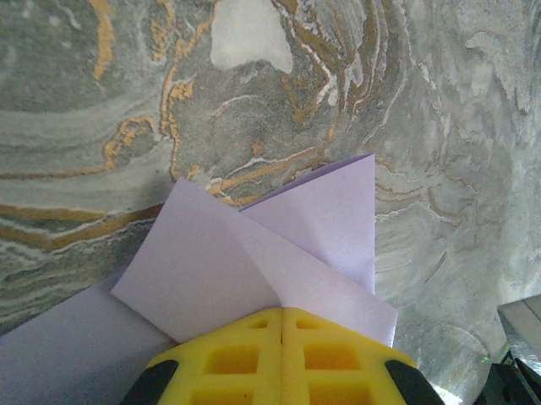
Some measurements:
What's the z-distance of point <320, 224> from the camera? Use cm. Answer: 9.2 centimetres
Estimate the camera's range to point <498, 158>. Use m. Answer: 0.196 metres
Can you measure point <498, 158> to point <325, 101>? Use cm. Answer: 16.3 centimetres
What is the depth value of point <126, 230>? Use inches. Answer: 2.4 inches
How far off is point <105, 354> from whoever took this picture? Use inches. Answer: 2.4 inches
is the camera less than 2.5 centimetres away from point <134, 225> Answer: no
